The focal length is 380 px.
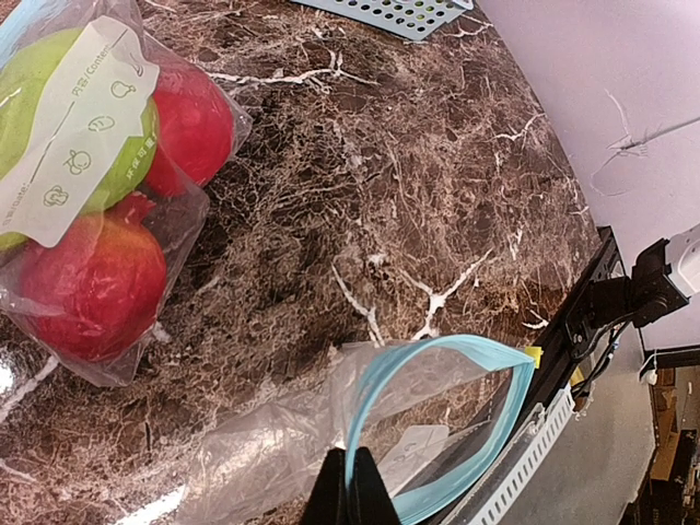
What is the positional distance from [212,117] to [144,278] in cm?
8.4

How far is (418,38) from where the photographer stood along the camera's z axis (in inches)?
14.38

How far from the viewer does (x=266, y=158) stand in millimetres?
253

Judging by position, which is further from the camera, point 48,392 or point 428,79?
point 428,79

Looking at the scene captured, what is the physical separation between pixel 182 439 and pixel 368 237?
0.190 metres

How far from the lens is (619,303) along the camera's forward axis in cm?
38.8

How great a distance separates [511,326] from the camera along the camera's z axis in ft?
1.146

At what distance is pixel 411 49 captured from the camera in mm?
367

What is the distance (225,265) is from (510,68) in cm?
52.5

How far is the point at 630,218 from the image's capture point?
53.7 centimetres

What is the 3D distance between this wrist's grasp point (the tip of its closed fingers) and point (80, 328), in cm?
10.9

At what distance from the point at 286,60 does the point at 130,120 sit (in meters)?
0.218

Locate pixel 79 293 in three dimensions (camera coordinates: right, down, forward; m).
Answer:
(-0.097, 0.011, 0.116)

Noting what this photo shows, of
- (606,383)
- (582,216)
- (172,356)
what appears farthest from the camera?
(582,216)

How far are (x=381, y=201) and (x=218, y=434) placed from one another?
207mm

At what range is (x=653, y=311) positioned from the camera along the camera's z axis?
33.7cm

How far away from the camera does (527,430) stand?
33.4 centimetres

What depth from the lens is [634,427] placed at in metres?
0.510

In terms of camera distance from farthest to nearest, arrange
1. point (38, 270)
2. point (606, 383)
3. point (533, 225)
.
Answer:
1. point (606, 383)
2. point (533, 225)
3. point (38, 270)

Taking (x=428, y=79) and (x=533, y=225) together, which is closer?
(x=428, y=79)

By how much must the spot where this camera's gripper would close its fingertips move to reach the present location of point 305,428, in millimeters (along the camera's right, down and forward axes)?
(-25, 49, 128)

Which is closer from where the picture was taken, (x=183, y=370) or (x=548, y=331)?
(x=183, y=370)

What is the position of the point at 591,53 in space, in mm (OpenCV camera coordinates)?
(413, -347, 455)

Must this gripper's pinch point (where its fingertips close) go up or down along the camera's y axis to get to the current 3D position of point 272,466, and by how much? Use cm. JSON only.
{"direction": "down", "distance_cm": 7.1}

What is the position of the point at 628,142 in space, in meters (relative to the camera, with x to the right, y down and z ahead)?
(0.487, -0.205, 0.484)

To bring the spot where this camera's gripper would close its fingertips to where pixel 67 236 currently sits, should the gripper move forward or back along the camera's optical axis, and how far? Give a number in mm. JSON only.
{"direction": "forward", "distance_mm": 21}

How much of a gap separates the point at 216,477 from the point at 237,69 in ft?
0.932
